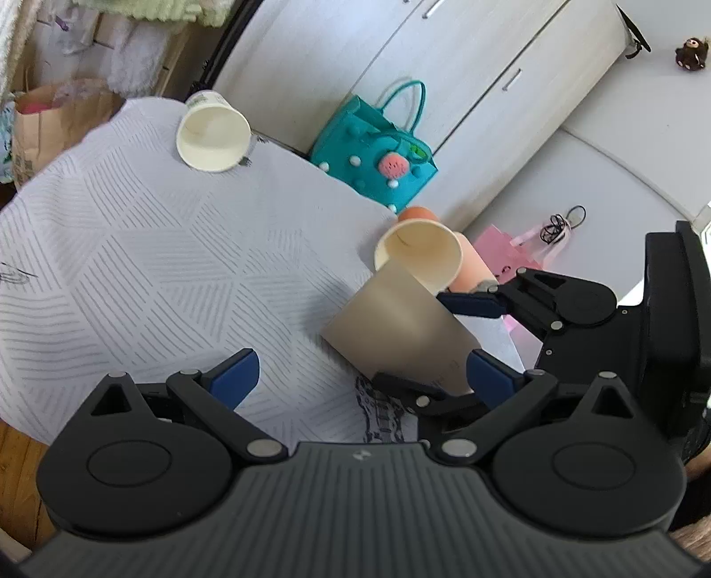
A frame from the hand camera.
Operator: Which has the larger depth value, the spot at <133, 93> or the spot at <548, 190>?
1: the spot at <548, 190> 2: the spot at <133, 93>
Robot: 1: the spot at <548, 190>
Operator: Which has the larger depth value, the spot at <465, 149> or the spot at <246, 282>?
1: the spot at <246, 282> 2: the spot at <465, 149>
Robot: 2: the spot at <465, 149>
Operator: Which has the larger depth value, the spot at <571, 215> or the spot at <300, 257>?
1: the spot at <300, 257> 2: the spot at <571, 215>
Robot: 2: the spot at <571, 215>
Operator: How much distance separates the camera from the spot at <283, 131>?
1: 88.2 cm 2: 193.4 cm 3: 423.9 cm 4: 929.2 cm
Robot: 1: 88.2 cm
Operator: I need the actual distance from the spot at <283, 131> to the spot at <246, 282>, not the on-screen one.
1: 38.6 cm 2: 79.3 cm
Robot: 2: 79.3 cm
